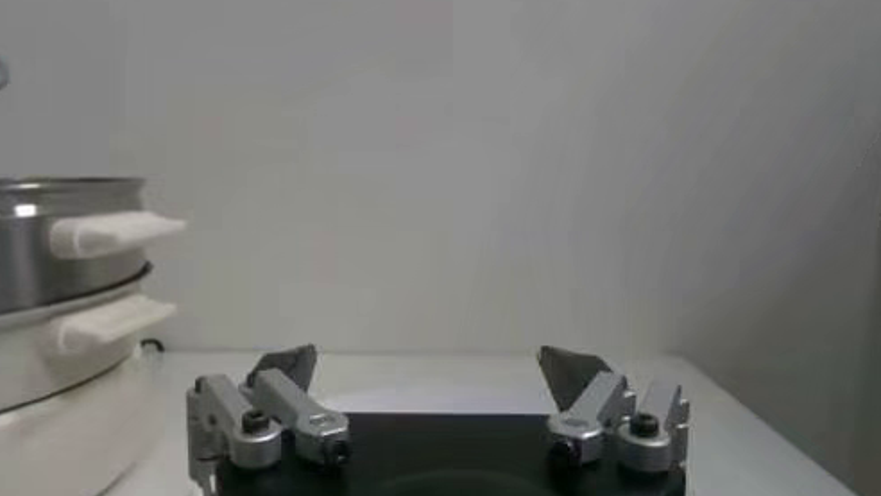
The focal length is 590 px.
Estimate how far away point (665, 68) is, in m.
0.67
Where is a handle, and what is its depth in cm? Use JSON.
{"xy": [95, 235], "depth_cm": 35.0}
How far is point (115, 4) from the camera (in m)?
0.69
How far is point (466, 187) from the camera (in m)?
0.70
